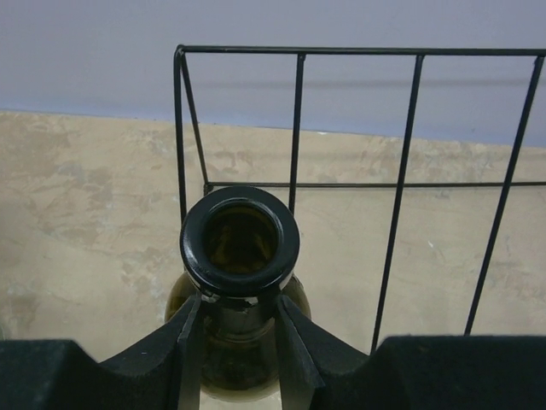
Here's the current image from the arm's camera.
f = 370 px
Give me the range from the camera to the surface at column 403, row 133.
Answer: Around 19.3in
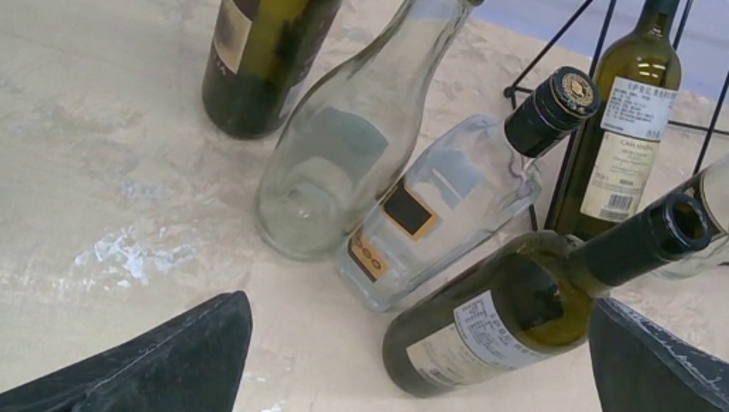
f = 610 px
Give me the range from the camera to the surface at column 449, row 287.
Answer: Around 15.8in
